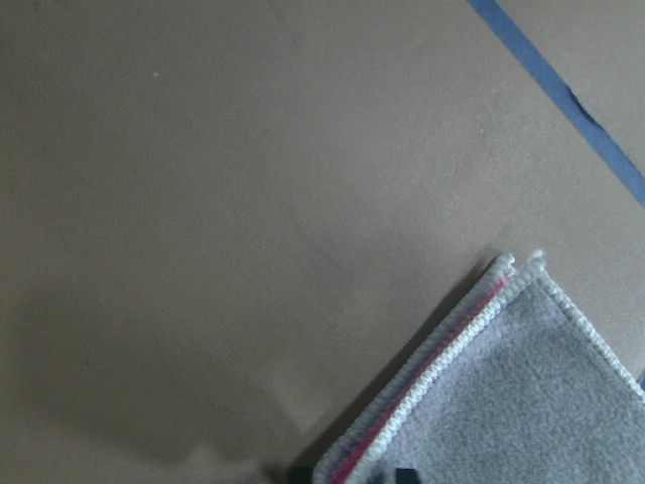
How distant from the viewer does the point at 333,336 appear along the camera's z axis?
165mm

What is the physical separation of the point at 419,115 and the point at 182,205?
0.092 m

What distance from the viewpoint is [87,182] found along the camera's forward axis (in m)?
0.144

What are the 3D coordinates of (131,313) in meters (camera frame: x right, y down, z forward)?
(-0.060, 0.021, 0.147)

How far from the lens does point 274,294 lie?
160 mm

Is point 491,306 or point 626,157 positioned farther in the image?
point 626,157

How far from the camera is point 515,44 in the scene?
0.610ft

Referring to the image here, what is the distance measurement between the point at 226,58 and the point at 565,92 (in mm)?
137

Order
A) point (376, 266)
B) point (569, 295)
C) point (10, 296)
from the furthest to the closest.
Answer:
point (569, 295) → point (376, 266) → point (10, 296)

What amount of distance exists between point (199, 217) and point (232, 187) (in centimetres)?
1.5

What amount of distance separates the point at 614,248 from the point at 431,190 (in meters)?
0.089

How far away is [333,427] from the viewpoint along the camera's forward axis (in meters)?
0.164

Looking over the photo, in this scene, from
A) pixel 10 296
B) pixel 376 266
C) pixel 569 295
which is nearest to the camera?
pixel 10 296

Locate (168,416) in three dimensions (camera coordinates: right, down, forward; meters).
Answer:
(-0.049, 0.055, 0.150)

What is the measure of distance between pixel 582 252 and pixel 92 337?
18.7cm

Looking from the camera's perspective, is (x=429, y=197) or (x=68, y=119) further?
(x=429, y=197)

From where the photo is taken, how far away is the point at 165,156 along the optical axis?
0.151 m

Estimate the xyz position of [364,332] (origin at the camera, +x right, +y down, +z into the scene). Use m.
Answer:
(0.015, 0.031, 0.168)

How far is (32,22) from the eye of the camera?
5.54 inches

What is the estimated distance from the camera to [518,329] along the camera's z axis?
175 mm

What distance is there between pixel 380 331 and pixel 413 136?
0.073 metres

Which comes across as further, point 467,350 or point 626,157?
point 626,157

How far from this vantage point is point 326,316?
16.4 cm
